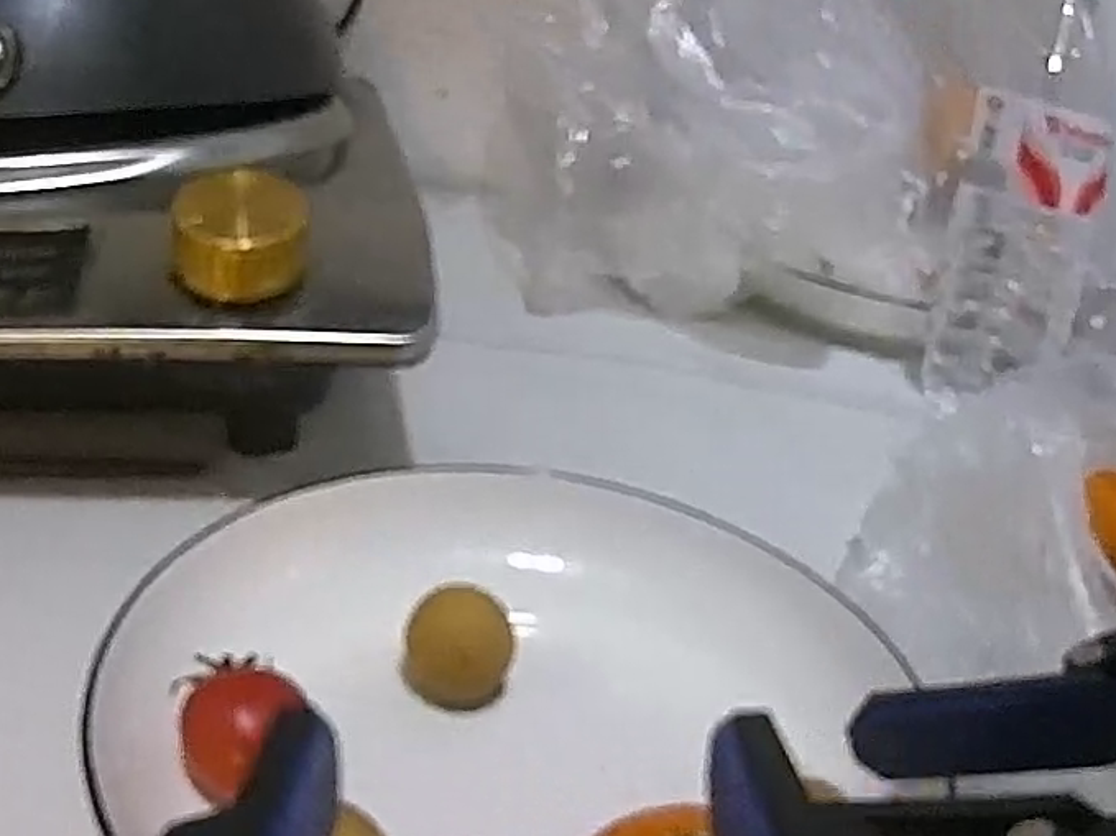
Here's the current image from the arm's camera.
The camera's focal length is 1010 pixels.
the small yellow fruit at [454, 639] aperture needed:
2.4 centimetres.
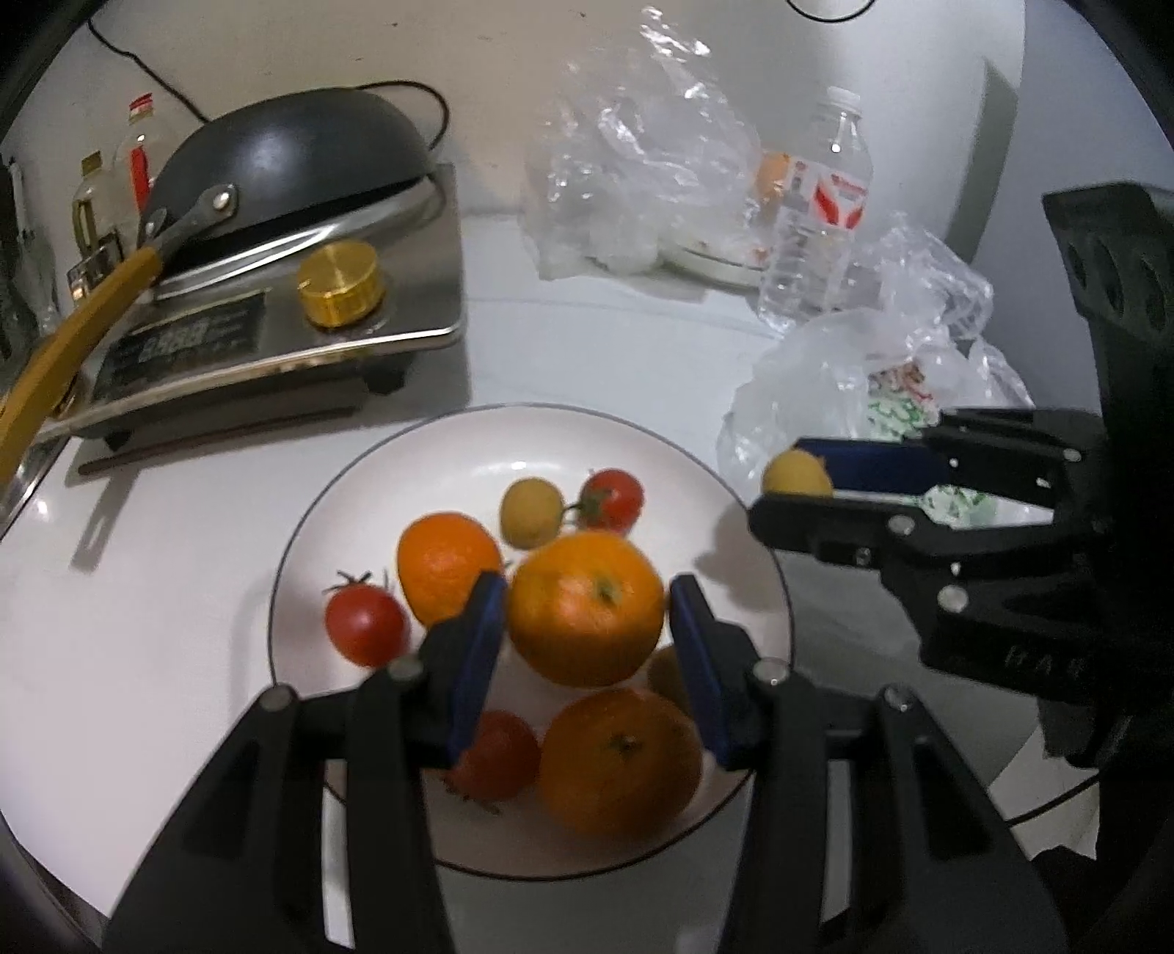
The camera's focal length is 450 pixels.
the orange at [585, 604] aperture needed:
4.0 centimetres.
